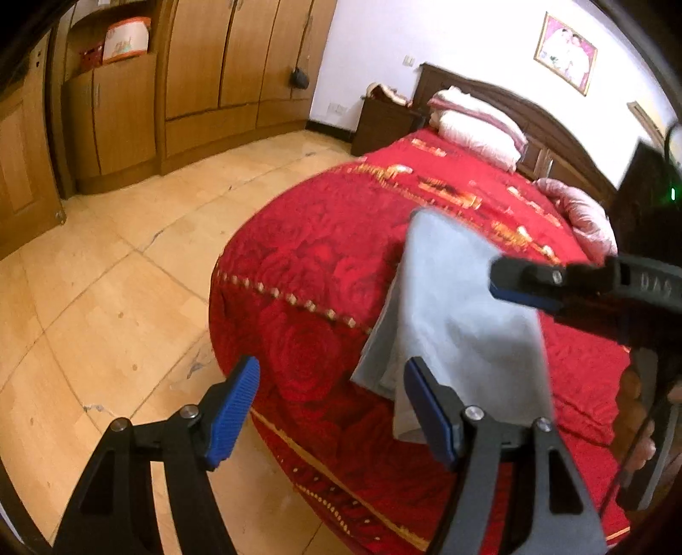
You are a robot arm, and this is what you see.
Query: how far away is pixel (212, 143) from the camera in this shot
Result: Around 134.4cm.
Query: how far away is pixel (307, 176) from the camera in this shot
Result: Around 144.7cm.
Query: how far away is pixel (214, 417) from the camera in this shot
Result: Around 7.3cm.
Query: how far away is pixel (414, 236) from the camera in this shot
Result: Around 21.1cm.
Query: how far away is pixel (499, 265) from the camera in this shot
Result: Around 12.3cm.
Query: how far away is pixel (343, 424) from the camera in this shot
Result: Around 18.7cm.
